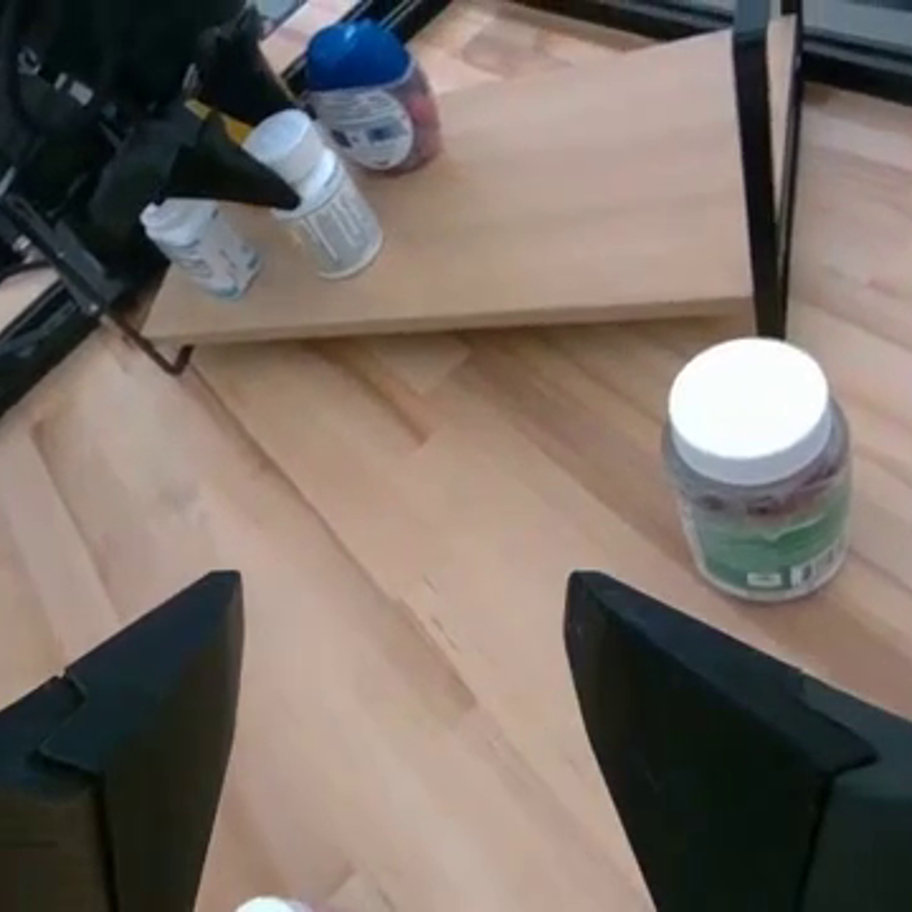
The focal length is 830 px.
- which way to nudge the arm for the white-capped bottle at (333, 224), left or right
Reply in plain English.
- From what I can see, left.
- From the tips of the fingers, how far forward along the approach axis is the white-capped bottle at (333, 224)? Round it. Reply in plain English.
- 40 cm along the approach axis.
